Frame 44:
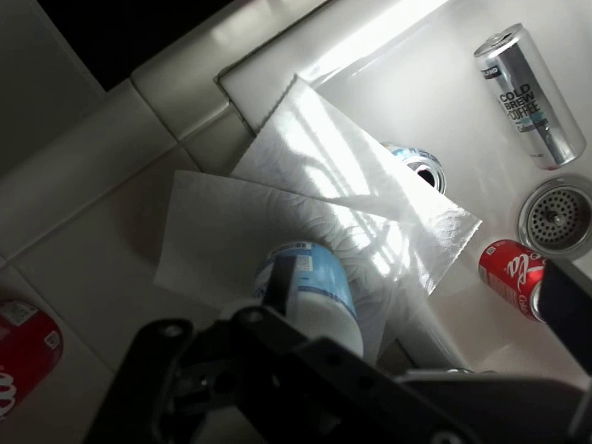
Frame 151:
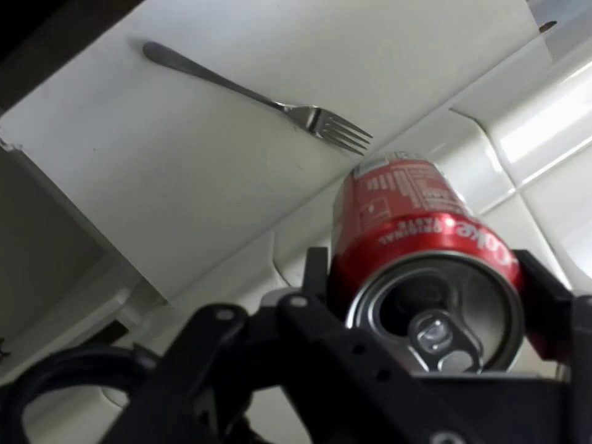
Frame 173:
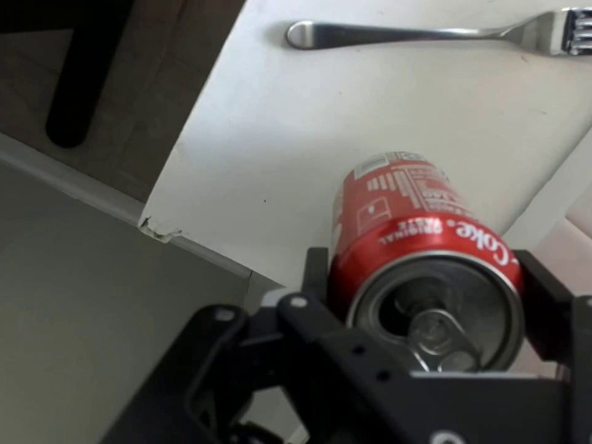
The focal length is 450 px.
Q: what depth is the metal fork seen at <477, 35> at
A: 8.5in.
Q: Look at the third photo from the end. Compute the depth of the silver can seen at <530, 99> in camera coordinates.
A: 18.0in.
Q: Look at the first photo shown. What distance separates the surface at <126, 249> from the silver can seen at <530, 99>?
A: 16.3in.
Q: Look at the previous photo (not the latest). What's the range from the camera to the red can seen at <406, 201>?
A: 5.8in.
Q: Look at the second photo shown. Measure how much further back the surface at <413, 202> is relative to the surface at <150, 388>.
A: 2.2in.
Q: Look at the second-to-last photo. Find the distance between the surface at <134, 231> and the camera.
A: 15.3in.
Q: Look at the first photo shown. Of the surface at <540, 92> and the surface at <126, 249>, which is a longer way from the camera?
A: The surface at <540, 92>.
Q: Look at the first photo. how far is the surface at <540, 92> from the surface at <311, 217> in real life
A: 11.9in.
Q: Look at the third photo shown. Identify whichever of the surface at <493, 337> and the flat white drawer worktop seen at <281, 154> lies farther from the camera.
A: The flat white drawer worktop seen at <281, 154>.
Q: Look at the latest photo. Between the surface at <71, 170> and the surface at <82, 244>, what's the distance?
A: 9.6in.
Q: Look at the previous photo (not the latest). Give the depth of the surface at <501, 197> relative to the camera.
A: 10.7in.
